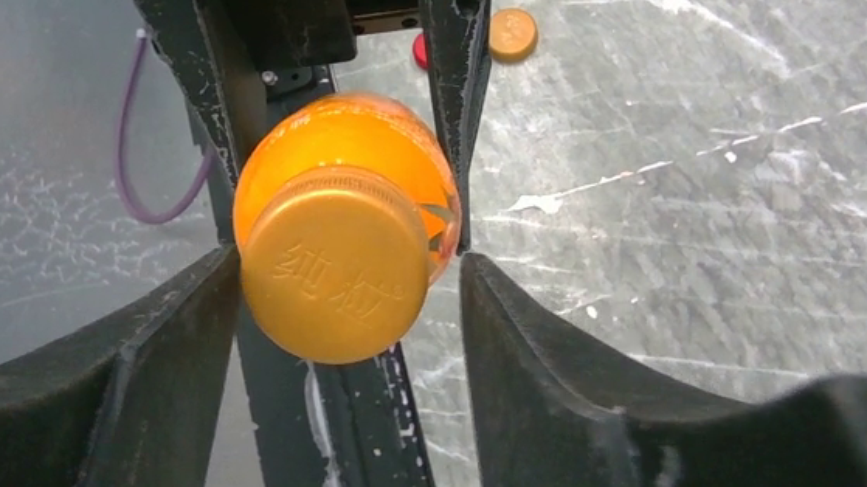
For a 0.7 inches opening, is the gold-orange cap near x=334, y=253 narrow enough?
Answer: No.
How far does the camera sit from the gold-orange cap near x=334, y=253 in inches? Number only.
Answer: 5.4
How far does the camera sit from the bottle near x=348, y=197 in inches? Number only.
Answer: 5.3
